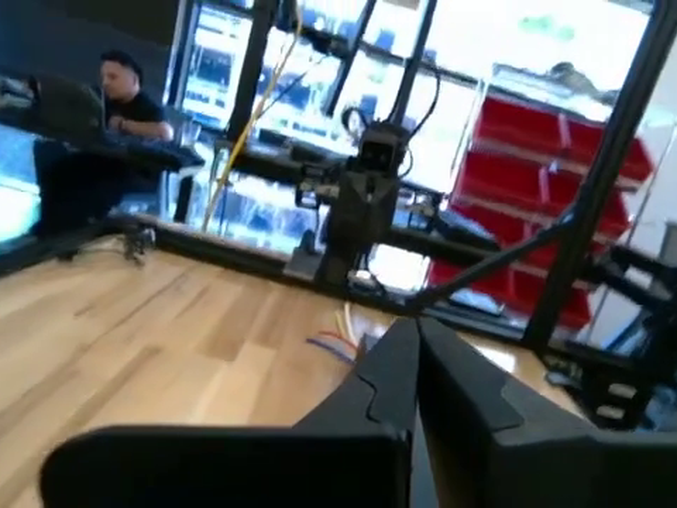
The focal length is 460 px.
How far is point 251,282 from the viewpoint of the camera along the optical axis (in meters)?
0.72

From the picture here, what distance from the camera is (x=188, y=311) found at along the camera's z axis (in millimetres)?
570

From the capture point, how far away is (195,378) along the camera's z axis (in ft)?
1.46

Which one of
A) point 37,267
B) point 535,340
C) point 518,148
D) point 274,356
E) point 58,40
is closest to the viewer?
point 274,356

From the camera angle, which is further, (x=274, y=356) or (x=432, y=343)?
(x=274, y=356)

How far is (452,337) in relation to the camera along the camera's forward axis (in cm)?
9.0

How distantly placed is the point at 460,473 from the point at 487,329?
2.505 feet

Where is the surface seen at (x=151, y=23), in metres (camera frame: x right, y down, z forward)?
(-0.797, -0.987, 1.995)

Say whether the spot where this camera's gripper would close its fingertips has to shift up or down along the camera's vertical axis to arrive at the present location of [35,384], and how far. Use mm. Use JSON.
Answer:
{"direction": "down", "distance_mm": 86}

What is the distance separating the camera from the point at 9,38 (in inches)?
83.36

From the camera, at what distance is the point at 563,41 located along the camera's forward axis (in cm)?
218.0

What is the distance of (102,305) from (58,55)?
207.3 cm

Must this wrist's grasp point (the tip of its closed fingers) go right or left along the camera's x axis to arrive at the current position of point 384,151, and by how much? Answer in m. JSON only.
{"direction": "right", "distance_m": 0.043}

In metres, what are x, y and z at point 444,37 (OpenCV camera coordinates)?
(0.535, -1.084, 2.261)

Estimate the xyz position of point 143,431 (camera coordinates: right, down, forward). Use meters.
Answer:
(-0.015, 0.013, 0.035)

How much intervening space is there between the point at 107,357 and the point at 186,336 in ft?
0.29

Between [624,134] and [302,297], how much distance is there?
1.818ft

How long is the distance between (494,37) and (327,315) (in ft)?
6.87

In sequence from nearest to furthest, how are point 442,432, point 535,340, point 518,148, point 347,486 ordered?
point 347,486 < point 442,432 < point 535,340 < point 518,148

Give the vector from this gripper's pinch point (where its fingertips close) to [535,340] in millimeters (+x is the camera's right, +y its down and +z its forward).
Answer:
(325, 130, 661)

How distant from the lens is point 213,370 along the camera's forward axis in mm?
466

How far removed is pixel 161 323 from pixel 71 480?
0.53 m

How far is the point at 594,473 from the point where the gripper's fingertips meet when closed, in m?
0.07

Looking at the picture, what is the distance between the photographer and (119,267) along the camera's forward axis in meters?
0.64

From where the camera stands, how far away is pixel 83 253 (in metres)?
0.65

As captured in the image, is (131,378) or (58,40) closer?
(131,378)

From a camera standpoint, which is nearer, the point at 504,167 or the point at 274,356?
the point at 274,356
